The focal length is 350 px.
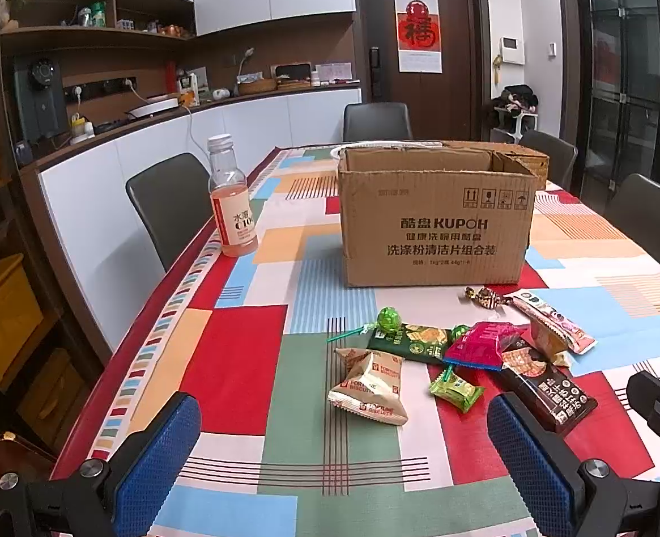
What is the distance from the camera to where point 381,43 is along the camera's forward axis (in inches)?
86.80

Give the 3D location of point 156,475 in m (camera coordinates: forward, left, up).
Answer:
(0.073, 0.048, -0.054)

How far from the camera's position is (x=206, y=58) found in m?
2.09

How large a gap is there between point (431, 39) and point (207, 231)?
245.4 cm

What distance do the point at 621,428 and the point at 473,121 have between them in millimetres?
2729

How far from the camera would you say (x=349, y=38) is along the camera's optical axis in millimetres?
2040

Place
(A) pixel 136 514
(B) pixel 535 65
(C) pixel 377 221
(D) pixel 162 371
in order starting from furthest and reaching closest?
(B) pixel 535 65, (C) pixel 377 221, (D) pixel 162 371, (A) pixel 136 514

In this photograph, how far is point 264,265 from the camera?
1.716ft

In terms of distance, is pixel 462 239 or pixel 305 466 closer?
pixel 305 466

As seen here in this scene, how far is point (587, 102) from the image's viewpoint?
4.886ft

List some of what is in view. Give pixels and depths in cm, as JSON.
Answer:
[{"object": "beige biscuit bag", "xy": [371, 384], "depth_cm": 26.2}, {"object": "small green sweet", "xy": [456, 391], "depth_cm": 26.9}, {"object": "table", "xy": [235, 353], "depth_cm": 35.7}, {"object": "bottle", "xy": [233, 197], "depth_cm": 51.5}]

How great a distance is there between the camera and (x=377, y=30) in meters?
2.15

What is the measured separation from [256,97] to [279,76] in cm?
28.9

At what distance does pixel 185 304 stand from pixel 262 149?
194.1 cm

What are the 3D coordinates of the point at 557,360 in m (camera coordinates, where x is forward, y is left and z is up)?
(0.288, -0.229, -0.089)

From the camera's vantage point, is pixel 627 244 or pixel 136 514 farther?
pixel 627 244

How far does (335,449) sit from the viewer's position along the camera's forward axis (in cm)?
25.0

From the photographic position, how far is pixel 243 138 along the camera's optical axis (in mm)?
2138
